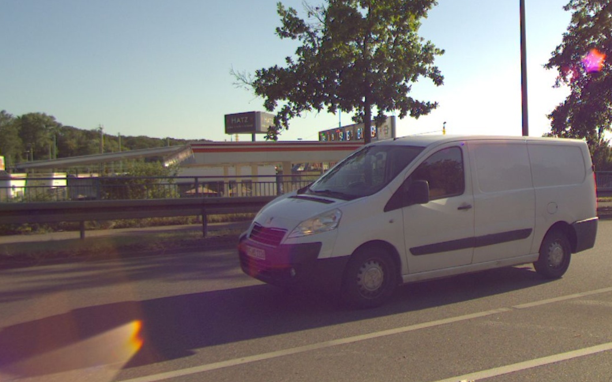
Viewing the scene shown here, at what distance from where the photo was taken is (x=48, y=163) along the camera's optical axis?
4415 cm

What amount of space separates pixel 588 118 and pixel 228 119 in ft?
76.7

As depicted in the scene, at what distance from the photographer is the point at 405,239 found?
6.24 m

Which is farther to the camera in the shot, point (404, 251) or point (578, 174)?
point (578, 174)

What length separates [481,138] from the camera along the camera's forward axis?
7105mm

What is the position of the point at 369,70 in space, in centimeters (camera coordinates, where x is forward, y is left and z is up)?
(1299, -146, 268)

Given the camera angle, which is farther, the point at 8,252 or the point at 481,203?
the point at 8,252

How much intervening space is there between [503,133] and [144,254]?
5775 mm

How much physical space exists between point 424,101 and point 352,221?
8605 mm

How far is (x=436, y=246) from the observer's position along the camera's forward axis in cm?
648

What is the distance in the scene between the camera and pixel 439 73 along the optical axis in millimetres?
13554

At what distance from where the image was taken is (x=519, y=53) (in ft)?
49.9

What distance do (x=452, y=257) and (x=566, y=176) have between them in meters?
2.38

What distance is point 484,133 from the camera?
765 cm

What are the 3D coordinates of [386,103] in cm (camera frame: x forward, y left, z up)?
(1365, -196, 205)

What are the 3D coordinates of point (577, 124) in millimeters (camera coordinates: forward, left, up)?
(19547, -9948, 2337)

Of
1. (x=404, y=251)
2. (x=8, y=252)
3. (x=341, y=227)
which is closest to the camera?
(x=404, y=251)

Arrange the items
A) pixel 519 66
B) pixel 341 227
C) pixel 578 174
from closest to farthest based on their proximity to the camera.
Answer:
pixel 341 227
pixel 578 174
pixel 519 66

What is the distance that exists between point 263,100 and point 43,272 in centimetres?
643

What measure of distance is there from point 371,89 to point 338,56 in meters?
1.18

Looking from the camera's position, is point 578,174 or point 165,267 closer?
point 578,174

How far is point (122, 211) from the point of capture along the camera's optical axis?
9.98 metres

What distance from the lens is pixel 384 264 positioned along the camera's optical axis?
618cm
